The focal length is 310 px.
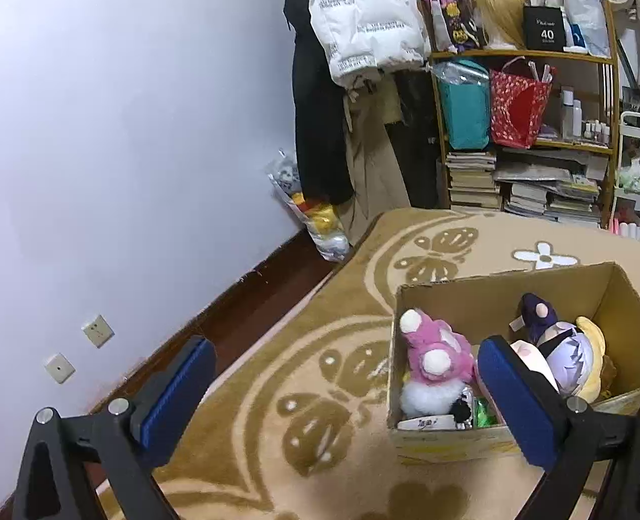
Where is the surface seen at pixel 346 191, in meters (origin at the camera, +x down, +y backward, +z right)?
(-0.256, -1.152, 0.097)

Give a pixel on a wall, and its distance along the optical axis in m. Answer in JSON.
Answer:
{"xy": [100, 121], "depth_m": 0.695}

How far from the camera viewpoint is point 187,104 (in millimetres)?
893

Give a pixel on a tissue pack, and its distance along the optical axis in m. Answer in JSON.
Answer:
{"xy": [425, 422], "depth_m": 0.217}

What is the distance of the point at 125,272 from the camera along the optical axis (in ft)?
2.880

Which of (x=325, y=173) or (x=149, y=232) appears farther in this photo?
(x=325, y=173)

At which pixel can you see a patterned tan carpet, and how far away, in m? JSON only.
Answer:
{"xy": [332, 484], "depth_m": 0.244}

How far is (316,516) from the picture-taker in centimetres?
21.6

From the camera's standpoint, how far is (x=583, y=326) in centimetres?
24.1

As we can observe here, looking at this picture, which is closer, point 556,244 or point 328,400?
point 328,400

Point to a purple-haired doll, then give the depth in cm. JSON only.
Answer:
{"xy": [556, 343], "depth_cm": 19.8}

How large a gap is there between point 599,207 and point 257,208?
1381 millimetres

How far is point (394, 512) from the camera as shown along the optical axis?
8.05 inches

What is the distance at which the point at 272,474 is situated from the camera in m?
0.273

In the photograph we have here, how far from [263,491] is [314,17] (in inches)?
40.35

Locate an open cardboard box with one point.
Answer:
(624, 295)

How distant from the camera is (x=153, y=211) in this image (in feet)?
2.996

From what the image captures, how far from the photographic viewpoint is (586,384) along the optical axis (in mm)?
192

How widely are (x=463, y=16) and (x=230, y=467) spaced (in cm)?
129.1

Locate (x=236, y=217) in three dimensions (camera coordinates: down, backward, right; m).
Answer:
(-0.162, -1.160, -0.321)

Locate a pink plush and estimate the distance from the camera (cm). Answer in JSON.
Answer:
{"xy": [435, 353], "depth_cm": 21.1}

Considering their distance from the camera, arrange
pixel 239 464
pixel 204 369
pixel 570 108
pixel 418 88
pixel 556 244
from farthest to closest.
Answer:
pixel 418 88 → pixel 570 108 → pixel 556 244 → pixel 239 464 → pixel 204 369

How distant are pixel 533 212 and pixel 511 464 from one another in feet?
3.542
